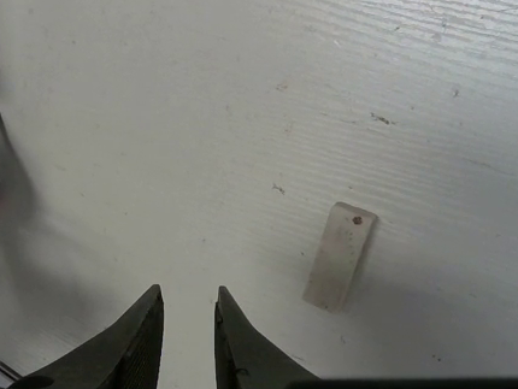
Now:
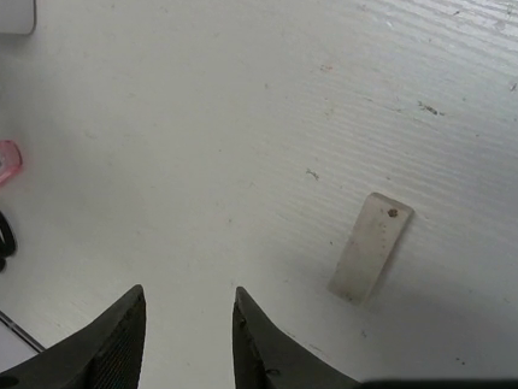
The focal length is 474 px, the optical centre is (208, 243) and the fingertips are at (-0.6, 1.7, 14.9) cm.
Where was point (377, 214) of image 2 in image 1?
[343, 223]
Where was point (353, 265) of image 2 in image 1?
[325, 274]
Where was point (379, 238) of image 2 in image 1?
[347, 246]
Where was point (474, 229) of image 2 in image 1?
[435, 229]
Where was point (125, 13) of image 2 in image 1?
[86, 48]
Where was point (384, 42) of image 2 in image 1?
[334, 60]
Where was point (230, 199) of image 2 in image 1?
[202, 219]
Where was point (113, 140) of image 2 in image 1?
[84, 171]
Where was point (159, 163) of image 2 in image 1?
[130, 190]
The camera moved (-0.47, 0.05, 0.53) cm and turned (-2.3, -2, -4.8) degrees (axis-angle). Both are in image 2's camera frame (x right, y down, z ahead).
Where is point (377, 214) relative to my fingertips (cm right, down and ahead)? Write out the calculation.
In image 1: (343, 223)
Lens distortion: small
With the camera's turn undone = (343, 223) rotated by (2.3, 2, 4.8) degrees = (363, 216)
Disparity in x = 363 - 377 = -14 px
Pixels from centre = 363 - 208 = 155 px
Depth = (focal length × move right - pixels from centre × move ahead) / disparity = (474 × (-0.47) - 155 × 0.53) / (-14) = (-222.78 - 82.15) / (-14) = -304.93 / (-14) = 21.8 cm
Right of the camera = (x - centre x) × depth / focal length = (377 - 208) × 21.8 / 474 = 7.8 cm
Down from the camera = (y - centre y) × depth / focal length = (214 - 243) × 21.8 / 474 = -1.3 cm
Offset = (right, down, depth) - fingertips = (7.8, -1.3, 21.8) - (-0.6, 1.7, 14.9) = (8.4, -3.0, 6.9) cm
Between the fingers? no
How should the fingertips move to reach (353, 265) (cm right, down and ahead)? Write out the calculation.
In image 1: (325, 274)
Lens distortion: small
With the camera's turn undone = (325, 274) rotated by (2.3, 2, 4.8) degrees = (340, 266)
Disparity in x = 340 - 353 = -13 px
Pixels from centre = 340 - 208 = 132 px
Depth = (focal length × move right - pixels from centre × move ahead) / disparity = (474 × (-0.47) - 132 × 0.53) / (-13) = (-222.78 - 69.96) / (-13) = -292.74 / (-13) = 22.5 cm
Right of the camera = (x - centre x) × depth / focal length = (353 - 208) × 22.5 / 474 = 6.9 cm
Down from the camera = (y - centre y) × depth / focal length = (265 - 243) × 22.5 / 474 = 1.0 cm
Offset = (right, down, depth) - fingertips = (6.9, 1.0, 22.5) - (-0.6, 1.7, 14.9) = (7.5, -0.7, 7.6) cm
Between the fingers? no
